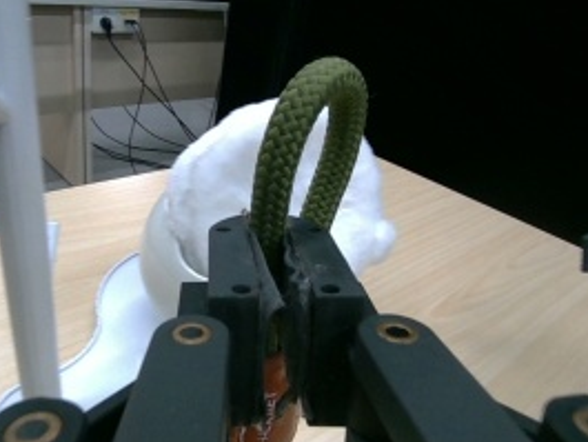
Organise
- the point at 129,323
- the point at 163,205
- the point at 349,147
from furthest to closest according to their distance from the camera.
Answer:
the point at 129,323
the point at 163,205
the point at 349,147

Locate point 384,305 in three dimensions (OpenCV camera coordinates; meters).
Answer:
(0.076, 0.072, 0.427)

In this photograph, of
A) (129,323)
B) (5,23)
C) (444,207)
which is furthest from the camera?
(444,207)

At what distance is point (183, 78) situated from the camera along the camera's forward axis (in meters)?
1.840

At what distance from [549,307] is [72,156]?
1718 mm

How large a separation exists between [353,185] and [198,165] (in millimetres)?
110

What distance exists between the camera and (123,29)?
1.579m

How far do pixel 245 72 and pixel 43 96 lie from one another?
700 millimetres

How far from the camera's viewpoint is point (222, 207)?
10.79 inches

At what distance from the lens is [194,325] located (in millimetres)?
72

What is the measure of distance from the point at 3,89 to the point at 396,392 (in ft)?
0.514

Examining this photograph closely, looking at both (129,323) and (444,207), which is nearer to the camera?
(129,323)

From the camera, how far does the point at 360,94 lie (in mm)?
101

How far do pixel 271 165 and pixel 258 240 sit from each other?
0.063 ft

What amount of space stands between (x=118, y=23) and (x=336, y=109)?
1703 millimetres

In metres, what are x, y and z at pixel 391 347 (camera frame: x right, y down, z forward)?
(0.014, 0.018, 0.072)

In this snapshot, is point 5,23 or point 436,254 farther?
point 436,254

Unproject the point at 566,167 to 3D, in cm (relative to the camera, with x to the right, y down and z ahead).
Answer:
(56.4, -11.1, 109.1)

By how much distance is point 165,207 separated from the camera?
0.946 feet

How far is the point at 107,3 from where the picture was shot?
4.939ft

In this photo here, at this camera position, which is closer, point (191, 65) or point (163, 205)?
point (163, 205)

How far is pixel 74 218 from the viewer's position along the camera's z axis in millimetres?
453

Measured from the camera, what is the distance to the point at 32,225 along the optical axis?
0.600 ft
